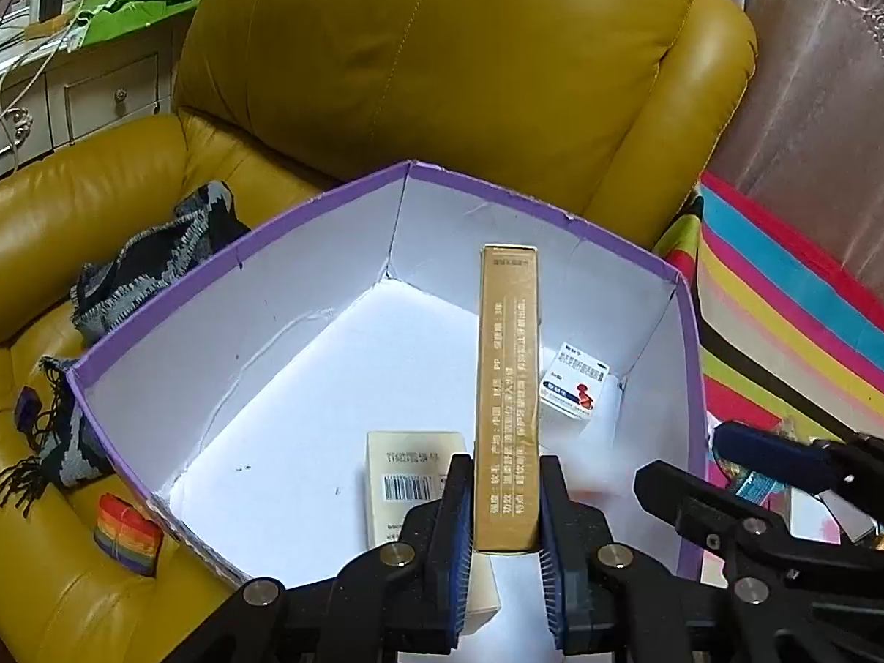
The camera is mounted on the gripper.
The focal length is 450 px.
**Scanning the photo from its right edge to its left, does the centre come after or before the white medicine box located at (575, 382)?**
After.

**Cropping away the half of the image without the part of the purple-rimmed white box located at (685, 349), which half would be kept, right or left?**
Right.

